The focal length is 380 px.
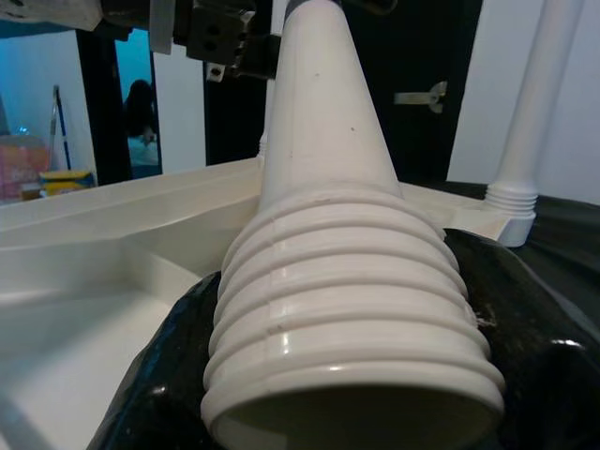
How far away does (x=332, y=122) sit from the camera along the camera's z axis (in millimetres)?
81

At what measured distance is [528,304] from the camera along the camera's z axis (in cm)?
6.1

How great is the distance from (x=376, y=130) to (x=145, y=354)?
65 mm

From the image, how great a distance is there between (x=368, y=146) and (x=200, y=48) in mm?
140

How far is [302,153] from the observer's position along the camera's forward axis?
0.076 m

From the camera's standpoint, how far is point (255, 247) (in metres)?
0.064

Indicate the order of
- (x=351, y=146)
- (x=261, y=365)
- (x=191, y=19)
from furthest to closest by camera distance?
1. (x=191, y=19)
2. (x=351, y=146)
3. (x=261, y=365)

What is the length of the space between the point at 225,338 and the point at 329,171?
3.5 cm

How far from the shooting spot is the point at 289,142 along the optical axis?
0.081 m

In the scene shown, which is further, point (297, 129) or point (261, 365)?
point (297, 129)

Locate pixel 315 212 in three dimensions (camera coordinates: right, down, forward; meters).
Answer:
(0.003, -0.001, 0.062)

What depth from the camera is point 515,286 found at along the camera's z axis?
0.212ft

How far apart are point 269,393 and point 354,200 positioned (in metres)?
0.032

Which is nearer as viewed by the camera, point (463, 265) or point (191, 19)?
point (463, 265)

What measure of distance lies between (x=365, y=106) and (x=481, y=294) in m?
0.050

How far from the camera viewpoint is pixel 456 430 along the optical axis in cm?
6.4

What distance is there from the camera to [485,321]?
0.202 feet

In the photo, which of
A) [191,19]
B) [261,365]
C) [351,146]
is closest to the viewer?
[261,365]

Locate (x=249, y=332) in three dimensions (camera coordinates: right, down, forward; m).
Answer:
(-0.007, 0.016, 0.055)

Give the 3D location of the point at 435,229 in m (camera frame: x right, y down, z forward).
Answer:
(0.025, 0.001, 0.071)

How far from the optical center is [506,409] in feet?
0.195

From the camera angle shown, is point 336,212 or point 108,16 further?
point 108,16
